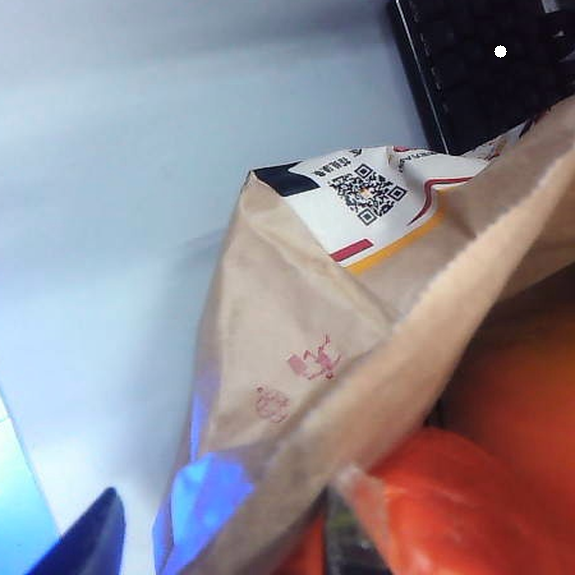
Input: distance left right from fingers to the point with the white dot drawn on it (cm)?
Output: 15.9cm right
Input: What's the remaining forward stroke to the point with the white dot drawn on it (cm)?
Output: 37.2cm
